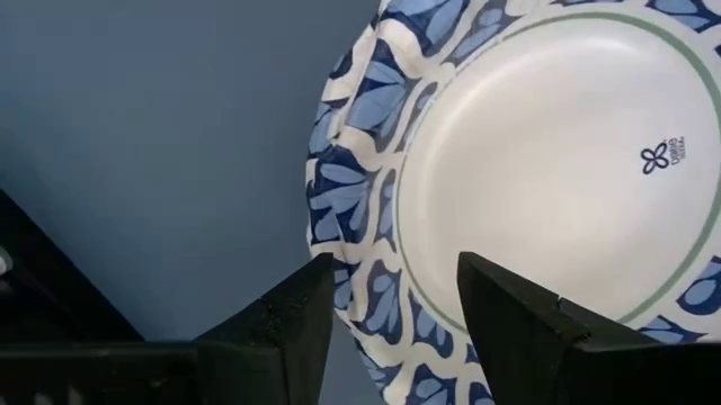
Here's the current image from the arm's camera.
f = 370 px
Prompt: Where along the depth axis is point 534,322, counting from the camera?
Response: Close to 6.7 centimetres.

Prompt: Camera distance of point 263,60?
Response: Around 14.9 centimetres.

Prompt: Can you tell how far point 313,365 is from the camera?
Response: It's about 7.9 centimetres away.

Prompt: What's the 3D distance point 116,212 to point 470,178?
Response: They're about 15.7 centimetres apart.

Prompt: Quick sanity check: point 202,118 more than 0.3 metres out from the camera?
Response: No

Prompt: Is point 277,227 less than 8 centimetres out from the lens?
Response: No

